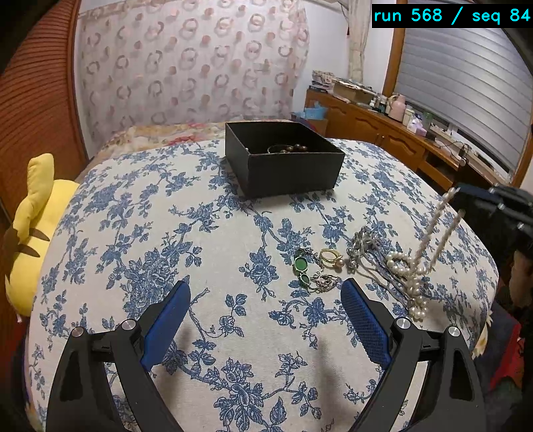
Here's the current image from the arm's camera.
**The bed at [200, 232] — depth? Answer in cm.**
19.3 centimetres

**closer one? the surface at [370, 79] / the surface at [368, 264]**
The surface at [368, 264]

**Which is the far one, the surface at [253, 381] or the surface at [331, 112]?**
The surface at [331, 112]

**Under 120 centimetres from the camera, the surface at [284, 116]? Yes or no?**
No

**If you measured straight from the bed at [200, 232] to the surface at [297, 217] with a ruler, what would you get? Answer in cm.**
10.5 centimetres

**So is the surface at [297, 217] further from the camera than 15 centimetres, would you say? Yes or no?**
Yes

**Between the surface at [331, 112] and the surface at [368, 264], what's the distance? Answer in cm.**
197.7 centimetres

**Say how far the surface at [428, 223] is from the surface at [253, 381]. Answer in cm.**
32.0 centimetres

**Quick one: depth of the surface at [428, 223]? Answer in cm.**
24.9 centimetres

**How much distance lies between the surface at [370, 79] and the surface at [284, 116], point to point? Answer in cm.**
106.6 centimetres

